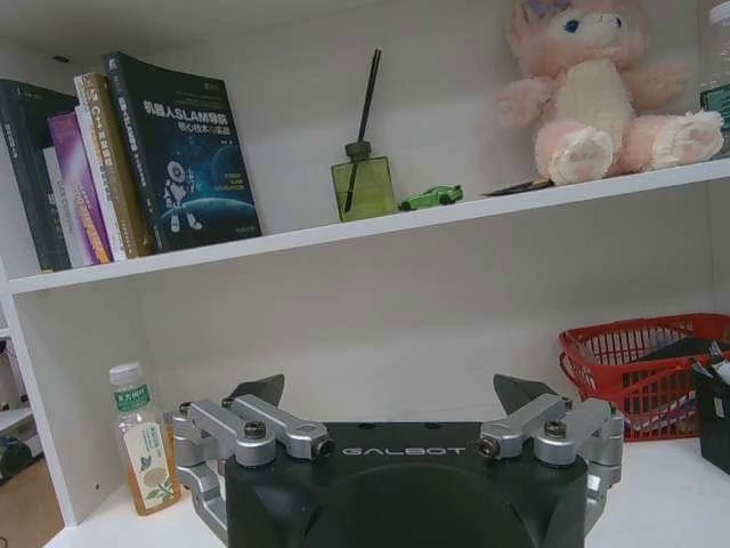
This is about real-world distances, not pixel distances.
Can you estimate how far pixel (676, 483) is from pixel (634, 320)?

roughly 11.1 inches

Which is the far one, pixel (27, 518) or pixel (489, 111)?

pixel (27, 518)

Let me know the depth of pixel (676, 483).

roughly 19.6 inches

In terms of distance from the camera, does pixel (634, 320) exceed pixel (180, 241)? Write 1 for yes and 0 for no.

1

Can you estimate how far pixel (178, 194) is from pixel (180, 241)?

roughly 2.6 inches

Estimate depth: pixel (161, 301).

roughly 31.8 inches

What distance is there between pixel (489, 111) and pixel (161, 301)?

roughly 25.4 inches

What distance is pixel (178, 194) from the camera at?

roughly 24.1 inches

